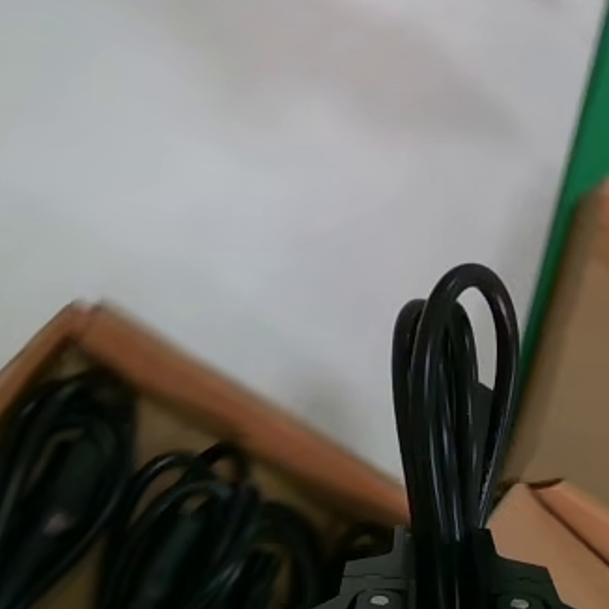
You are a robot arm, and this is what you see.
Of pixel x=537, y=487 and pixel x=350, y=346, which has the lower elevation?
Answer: pixel x=350, y=346
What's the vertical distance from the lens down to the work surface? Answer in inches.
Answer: 12.7in
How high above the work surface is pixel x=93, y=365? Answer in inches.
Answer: 0.6in
